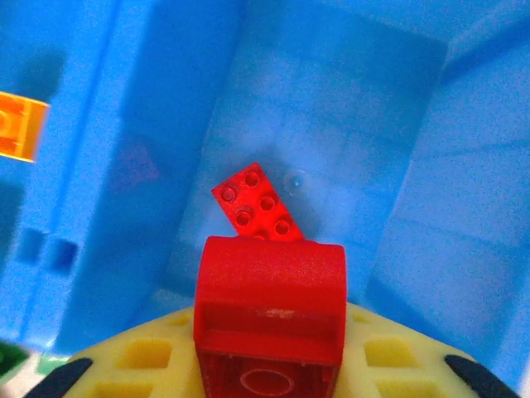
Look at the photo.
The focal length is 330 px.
<question>How much left-right adjustment before the fingers are lined up with the red lego at (251, 203) in mm?</question>
<answer>8 millimetres left, roughly.</answer>
<question>How much farther forward along the tool axis is the red lego at (251, 203) than the fingertips in mm?</question>
<answer>Something like 100 millimetres.</answer>
